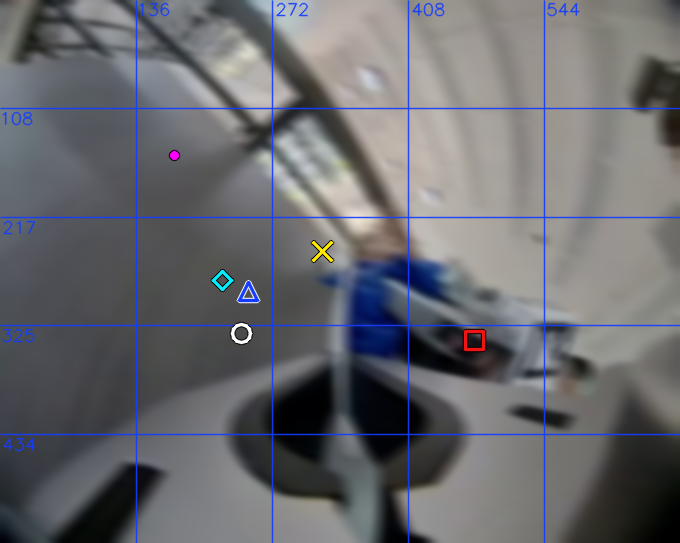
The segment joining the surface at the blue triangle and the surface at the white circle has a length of 0.063 meters.
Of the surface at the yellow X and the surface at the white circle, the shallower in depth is the surface at the white circle.
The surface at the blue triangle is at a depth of 0.252 meters.
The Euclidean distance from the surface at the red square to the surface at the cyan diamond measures 0.283 meters.
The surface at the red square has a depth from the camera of 0.140 meters.
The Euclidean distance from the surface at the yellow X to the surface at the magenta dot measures 0.432 meters.
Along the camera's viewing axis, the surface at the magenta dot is 0.210 meters out.
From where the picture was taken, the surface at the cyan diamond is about 0.220 meters away.
